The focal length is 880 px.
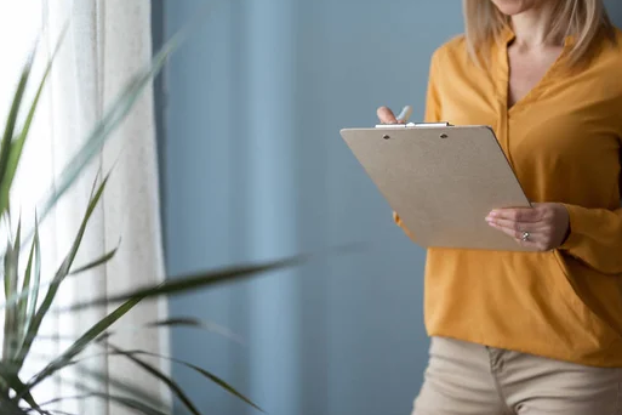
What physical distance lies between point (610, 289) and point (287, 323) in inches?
36.9

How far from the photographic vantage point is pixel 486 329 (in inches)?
65.4

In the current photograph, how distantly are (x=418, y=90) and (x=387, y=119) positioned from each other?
0.44 m

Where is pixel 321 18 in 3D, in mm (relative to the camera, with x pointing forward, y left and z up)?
(2225, -28, 476)

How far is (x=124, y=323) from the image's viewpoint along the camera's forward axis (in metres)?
2.14

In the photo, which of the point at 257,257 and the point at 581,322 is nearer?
the point at 581,322

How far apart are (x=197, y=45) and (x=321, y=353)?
90cm

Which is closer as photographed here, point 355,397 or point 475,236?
point 475,236

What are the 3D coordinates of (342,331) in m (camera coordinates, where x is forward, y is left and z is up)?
(2.28, -0.08, -0.32)

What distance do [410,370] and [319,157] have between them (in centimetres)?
59

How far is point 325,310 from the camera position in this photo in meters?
2.30

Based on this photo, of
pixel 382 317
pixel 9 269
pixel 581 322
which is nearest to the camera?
pixel 9 269

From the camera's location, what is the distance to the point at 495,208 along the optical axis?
1.55 m

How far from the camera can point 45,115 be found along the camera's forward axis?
184cm

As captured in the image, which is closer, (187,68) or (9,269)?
(9,269)

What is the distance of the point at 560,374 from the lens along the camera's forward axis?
1611mm

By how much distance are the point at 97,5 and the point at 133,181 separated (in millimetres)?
421

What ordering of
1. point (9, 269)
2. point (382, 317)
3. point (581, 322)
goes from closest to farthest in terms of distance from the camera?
point (9, 269), point (581, 322), point (382, 317)

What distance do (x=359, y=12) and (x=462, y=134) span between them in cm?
87

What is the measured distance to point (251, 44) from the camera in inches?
91.7

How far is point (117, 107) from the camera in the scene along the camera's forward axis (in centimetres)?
104

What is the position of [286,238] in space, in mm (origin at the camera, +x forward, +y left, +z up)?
(2329, 64, -82)

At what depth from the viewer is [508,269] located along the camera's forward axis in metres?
1.68
